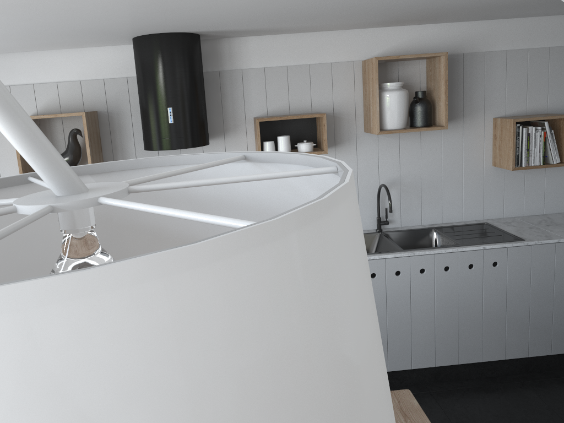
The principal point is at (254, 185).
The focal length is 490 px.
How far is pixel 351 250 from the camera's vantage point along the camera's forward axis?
269 millimetres

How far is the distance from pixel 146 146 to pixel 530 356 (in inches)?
110

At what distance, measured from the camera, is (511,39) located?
11.0ft

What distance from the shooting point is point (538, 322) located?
10.1 ft

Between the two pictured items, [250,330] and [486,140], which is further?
[486,140]

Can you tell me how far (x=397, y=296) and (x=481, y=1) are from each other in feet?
5.67

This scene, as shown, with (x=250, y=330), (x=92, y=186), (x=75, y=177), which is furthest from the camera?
(x=92, y=186)

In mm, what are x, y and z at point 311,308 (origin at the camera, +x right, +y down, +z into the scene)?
(27, 57, 226)

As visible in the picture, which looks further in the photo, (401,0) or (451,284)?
(451,284)

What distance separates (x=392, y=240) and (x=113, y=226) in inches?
121

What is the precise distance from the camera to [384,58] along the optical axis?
9.94 ft

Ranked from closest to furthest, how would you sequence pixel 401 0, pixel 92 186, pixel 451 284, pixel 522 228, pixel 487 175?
pixel 92 186 → pixel 401 0 → pixel 451 284 → pixel 522 228 → pixel 487 175

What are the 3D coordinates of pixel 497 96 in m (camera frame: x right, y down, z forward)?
(1.70, -0.62, 3.41)

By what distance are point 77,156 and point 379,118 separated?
6.38 ft

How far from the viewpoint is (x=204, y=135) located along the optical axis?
3.02 m

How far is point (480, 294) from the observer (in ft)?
9.95

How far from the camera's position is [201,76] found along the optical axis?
2989mm

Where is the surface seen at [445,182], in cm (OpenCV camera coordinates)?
(137, -2, 349)

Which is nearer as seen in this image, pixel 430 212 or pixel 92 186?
pixel 92 186

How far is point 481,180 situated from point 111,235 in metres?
3.45

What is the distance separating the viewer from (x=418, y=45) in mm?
3322

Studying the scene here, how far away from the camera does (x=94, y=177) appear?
1.77 feet

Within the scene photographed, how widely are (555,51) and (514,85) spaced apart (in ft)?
1.18
